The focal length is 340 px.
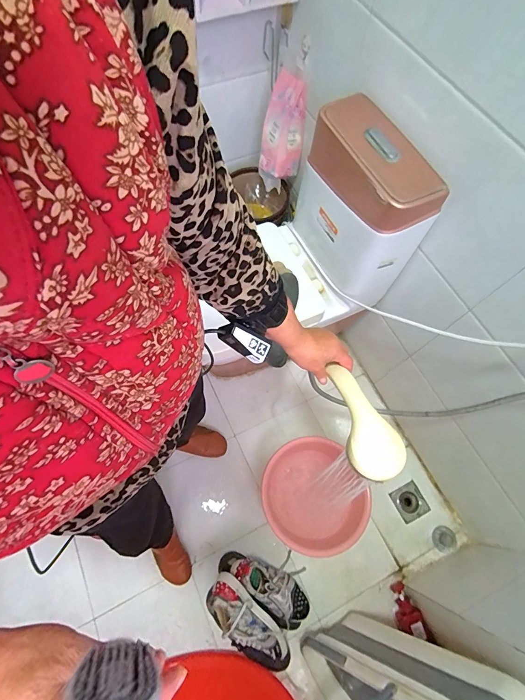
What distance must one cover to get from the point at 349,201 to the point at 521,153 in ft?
1.02

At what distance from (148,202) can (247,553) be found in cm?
120.8

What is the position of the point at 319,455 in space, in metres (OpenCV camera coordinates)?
(0.197, 0.372, 1.236)

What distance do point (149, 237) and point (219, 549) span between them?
1.20 m

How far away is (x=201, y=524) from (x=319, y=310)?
2.605 ft

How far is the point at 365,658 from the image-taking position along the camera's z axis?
2.716 ft

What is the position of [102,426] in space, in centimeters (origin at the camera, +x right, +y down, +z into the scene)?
(-10.3, 4.9, 21.6)

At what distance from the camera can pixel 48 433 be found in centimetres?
17.9

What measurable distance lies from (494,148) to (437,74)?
0.603 feet

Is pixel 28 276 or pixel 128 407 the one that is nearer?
pixel 28 276

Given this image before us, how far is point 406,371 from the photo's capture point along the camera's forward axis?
3.753 ft

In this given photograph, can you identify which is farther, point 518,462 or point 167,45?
point 518,462

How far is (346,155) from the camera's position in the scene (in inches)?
29.71

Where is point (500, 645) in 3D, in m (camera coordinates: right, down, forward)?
(0.475, 0.593, 0.730)

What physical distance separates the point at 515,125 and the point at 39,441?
799 millimetres

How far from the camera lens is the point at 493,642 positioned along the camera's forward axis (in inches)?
29.46

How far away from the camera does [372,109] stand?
0.79m

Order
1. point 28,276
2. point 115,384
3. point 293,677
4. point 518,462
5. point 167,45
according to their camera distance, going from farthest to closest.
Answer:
point 293,677 → point 518,462 → point 115,384 → point 167,45 → point 28,276

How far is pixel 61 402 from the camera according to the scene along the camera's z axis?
181mm

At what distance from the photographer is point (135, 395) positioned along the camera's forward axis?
221 mm

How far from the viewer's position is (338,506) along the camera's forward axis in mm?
1136

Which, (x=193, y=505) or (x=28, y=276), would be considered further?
(x=193, y=505)

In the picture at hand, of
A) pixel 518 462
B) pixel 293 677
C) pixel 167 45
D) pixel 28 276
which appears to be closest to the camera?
pixel 28 276
